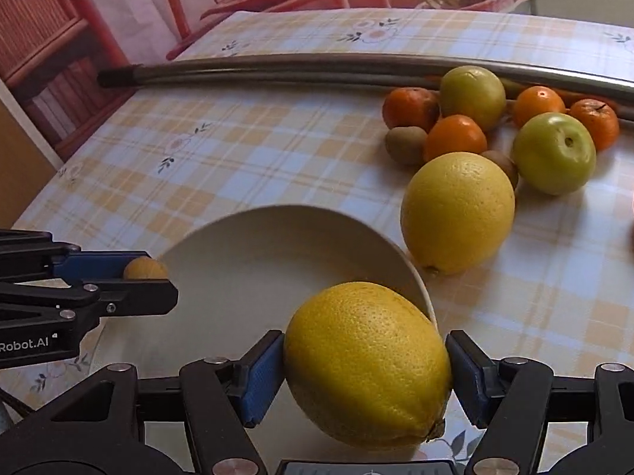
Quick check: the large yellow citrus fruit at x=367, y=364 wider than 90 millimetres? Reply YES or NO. NO
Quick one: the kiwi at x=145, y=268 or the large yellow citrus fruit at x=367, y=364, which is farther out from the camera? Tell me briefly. The kiwi.
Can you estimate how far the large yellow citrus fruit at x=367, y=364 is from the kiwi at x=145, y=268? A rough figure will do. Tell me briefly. About 159 millimetres apart.
